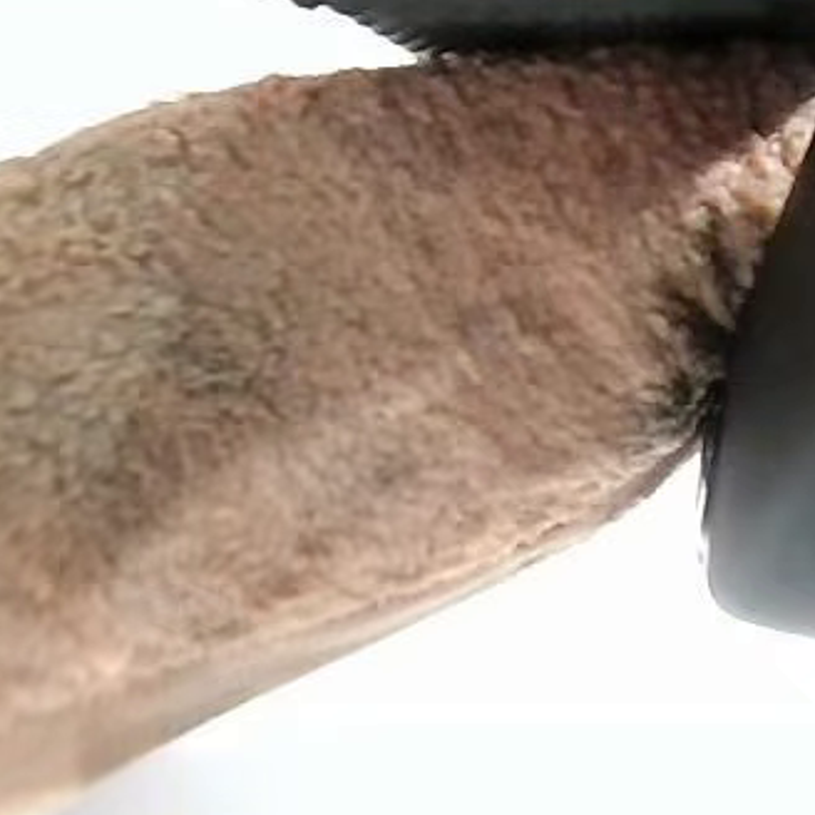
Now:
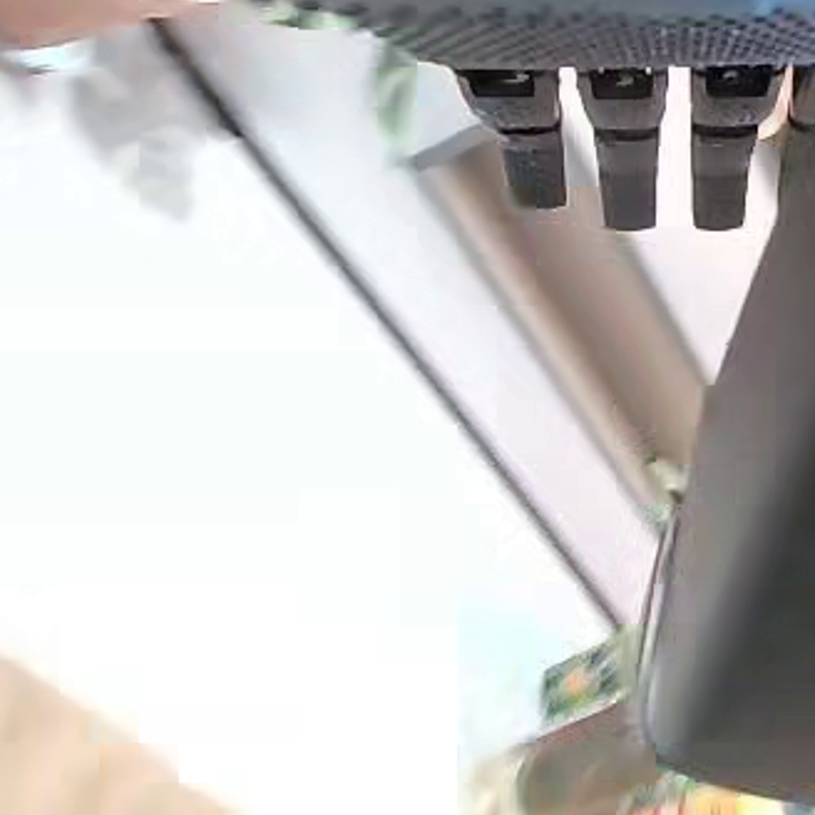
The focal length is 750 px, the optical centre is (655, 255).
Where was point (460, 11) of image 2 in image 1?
on the gripper
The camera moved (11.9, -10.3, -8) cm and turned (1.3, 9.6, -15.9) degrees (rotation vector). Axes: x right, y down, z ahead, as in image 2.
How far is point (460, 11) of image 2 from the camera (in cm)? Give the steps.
Same point in image 1: it moves with the camera, so can't triangulate
Estimated depth: about 6.9 cm
